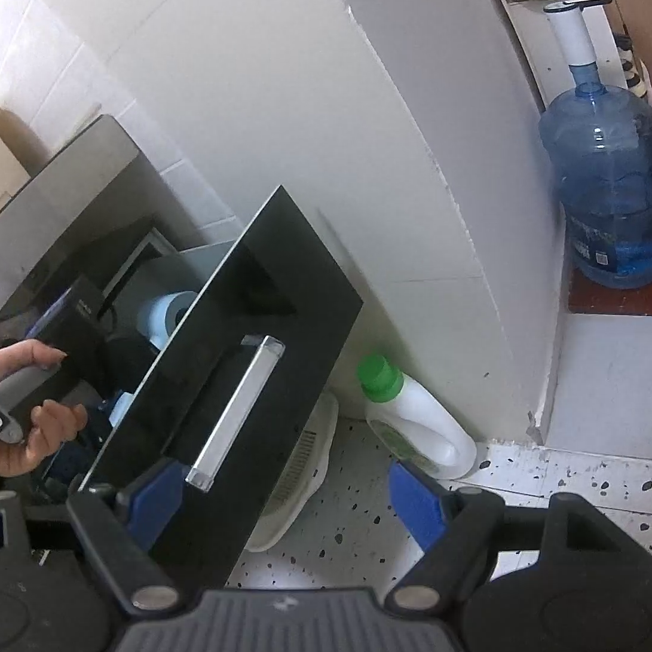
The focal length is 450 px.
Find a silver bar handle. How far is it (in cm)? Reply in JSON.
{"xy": [201, 476], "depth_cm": 33.3}
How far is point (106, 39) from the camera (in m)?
0.351
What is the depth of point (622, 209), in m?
0.617
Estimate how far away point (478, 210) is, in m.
0.411
